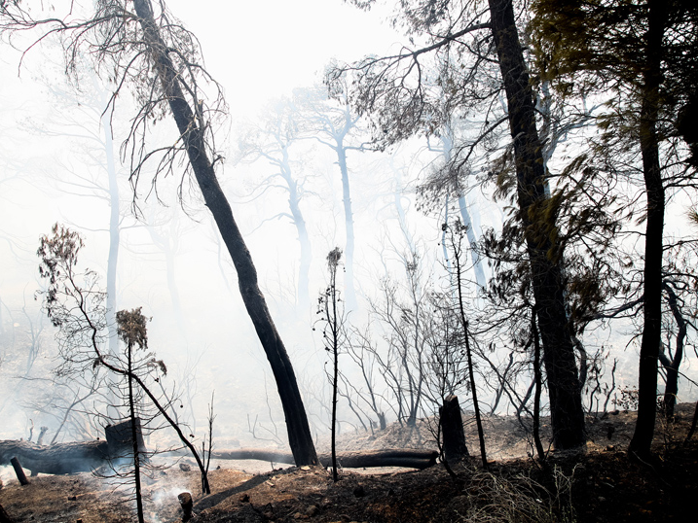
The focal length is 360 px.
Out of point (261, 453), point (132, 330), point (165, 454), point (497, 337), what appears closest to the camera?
point (132, 330)

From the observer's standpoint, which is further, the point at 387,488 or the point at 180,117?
the point at 180,117

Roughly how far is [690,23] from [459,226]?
7.12ft

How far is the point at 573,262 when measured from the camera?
386 centimetres

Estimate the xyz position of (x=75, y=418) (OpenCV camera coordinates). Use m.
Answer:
(-9.94, 5.70, 12.23)

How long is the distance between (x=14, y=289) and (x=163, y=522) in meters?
37.2

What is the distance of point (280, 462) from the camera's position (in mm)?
8038

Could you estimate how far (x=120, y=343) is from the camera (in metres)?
18.3

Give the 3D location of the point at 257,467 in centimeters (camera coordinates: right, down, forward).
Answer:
(-255, 569, 974)

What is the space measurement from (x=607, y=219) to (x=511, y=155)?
169 cm

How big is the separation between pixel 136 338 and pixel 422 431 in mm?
7058

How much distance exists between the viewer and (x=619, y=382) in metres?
16.5

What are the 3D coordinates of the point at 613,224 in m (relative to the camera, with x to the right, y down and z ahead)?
(2.28, -0.33, 3.33)

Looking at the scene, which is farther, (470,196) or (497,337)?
(470,196)

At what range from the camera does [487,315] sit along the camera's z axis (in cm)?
445

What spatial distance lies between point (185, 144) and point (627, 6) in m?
4.92

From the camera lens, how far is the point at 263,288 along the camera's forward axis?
2772 cm

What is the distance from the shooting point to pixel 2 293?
27808mm

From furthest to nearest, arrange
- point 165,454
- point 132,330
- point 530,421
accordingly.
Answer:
point 165,454 → point 530,421 → point 132,330

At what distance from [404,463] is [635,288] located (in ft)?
11.9

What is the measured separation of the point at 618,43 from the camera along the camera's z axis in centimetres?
301

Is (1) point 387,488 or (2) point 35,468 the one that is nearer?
(1) point 387,488

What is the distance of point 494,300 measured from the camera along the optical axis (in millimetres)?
4225
